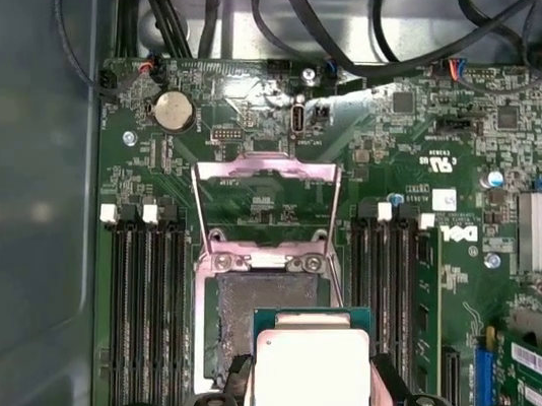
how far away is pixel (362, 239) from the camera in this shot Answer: 0.210m.
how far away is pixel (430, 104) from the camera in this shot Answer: 0.216m.
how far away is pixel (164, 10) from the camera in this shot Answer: 0.229m.
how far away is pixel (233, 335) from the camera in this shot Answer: 0.209m.
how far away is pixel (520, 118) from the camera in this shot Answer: 0.215m.
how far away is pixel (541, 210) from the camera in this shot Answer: 0.201m.
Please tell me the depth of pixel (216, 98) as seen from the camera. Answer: 0.218m.
